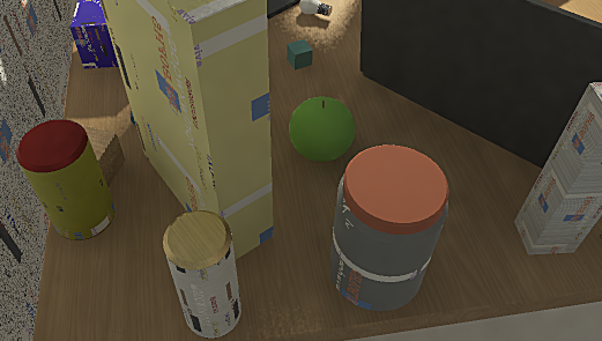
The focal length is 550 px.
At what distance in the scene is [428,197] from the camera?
438 mm

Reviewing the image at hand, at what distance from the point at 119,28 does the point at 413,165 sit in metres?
0.28

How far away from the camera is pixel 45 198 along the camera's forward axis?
50.8 centimetres

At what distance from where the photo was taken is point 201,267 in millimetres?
407

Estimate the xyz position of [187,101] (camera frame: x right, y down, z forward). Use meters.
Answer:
(-0.085, -0.052, 0.405)

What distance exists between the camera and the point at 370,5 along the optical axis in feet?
2.07

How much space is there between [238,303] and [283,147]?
0.720 feet

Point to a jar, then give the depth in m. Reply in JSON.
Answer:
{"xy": [386, 225], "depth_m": 0.424}

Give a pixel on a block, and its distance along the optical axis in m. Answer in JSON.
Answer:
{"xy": [299, 54], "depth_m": 0.728}

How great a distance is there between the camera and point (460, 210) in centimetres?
60.6

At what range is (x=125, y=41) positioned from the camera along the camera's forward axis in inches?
18.52

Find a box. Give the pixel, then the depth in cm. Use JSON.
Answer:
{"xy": [591, 163], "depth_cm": 46.4}

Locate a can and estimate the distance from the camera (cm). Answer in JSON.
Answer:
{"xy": [203, 272], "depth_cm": 41.2}

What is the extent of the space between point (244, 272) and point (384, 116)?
27.2 centimetres

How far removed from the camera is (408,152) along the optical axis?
46.6cm

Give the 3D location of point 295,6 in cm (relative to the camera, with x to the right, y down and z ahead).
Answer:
(-0.9, -25.3, 83.9)

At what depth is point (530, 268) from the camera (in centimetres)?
56.5
